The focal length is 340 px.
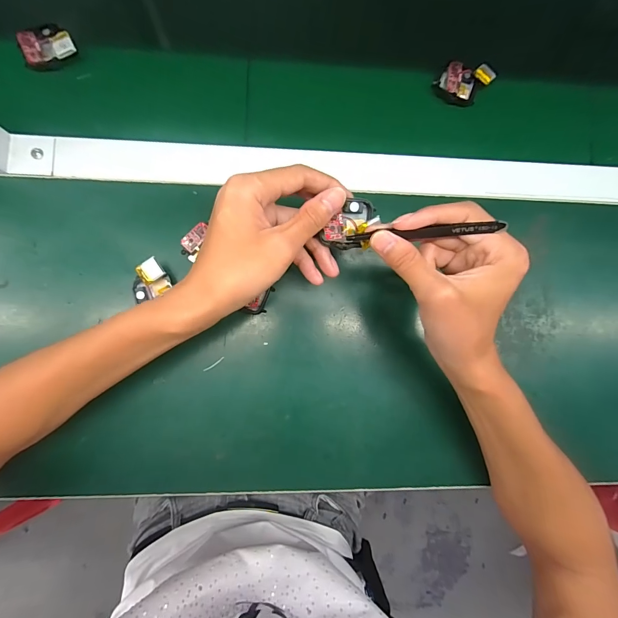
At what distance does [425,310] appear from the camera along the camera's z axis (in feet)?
0.78

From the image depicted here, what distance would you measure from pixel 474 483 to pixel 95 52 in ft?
1.94

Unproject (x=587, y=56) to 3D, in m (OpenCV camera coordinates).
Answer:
(0.832, -0.754, 1.013)

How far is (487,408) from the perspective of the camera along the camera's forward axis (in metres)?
0.27

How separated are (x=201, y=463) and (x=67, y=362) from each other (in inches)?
6.15

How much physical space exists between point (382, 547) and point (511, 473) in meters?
0.92

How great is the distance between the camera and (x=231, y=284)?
0.23 meters

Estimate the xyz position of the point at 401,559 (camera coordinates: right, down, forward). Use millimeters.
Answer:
(278, 755, 1024)

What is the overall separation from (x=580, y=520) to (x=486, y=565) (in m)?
1.01

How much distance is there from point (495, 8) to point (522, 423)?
1.34 m

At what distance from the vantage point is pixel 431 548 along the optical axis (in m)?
1.03

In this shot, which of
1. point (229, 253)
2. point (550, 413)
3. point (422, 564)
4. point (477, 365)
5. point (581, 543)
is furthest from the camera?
point (422, 564)

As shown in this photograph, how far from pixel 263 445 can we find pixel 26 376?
198 mm

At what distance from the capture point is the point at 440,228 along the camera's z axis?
23.6 centimetres

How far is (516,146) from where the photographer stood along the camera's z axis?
0.37 m

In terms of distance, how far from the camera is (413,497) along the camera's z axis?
104.8 cm

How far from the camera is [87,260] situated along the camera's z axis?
323 mm

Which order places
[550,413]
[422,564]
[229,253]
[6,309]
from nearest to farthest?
[229,253] < [6,309] < [550,413] < [422,564]

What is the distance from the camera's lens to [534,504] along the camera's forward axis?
0.29 meters

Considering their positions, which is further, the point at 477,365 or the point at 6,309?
the point at 6,309

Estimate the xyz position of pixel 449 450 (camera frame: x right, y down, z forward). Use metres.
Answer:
(0.142, 0.144, 0.344)
